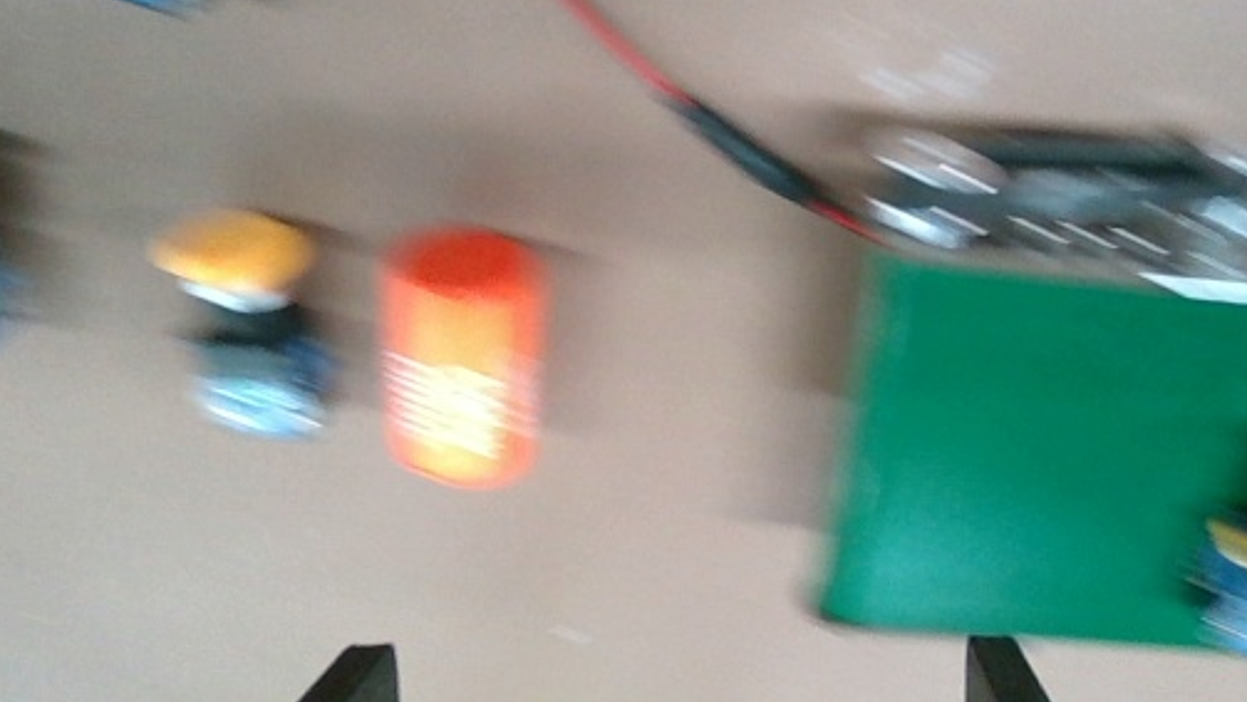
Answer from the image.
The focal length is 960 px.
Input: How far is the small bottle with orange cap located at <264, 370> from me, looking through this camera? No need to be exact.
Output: 34 cm
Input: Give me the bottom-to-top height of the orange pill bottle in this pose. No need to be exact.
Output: 4 cm
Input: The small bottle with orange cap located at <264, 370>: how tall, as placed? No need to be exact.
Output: 3 cm
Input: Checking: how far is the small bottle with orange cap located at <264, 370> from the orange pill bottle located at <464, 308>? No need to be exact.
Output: 9 cm
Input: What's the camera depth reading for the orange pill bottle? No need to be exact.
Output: 31 cm
